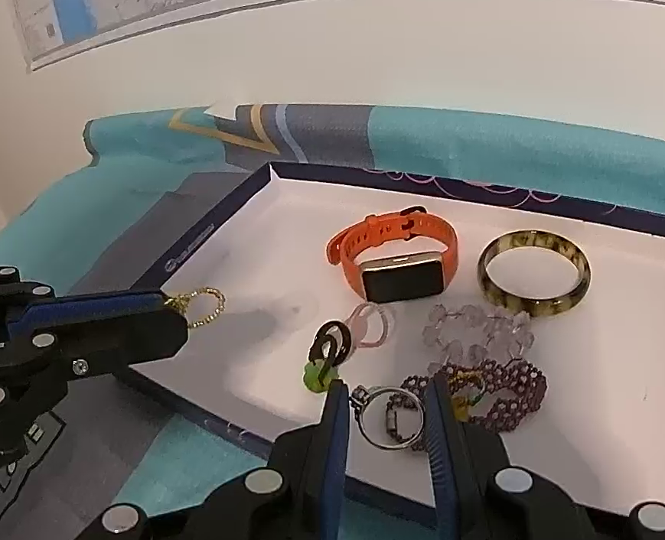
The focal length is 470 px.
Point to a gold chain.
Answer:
(198, 300)

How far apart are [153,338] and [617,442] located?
0.18 metres

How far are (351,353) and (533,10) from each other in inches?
9.58

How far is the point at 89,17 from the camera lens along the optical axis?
46.6 centimetres

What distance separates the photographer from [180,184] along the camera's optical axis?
41.5 centimetres

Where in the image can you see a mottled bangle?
(534, 274)

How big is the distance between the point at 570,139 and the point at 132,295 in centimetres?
27.7

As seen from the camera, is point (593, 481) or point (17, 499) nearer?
point (593, 481)

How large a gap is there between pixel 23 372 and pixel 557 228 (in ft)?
0.86

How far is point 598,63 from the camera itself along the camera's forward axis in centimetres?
24.8

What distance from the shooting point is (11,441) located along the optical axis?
92mm

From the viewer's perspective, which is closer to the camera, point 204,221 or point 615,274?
point 615,274

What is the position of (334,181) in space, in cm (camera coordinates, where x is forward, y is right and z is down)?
(31.8, 0.1, -6.1)

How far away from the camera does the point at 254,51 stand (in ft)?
1.27

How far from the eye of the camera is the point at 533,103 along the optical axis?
29.0 cm

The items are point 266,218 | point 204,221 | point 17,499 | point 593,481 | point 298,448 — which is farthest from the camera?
point 266,218

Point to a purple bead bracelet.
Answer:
(503, 388)

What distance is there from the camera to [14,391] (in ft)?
0.32

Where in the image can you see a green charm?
[319, 378]

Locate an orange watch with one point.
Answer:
[397,257]

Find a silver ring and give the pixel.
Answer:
[387, 417]

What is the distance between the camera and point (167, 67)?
1.489 ft

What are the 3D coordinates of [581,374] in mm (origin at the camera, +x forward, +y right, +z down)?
(186, 111, 47)
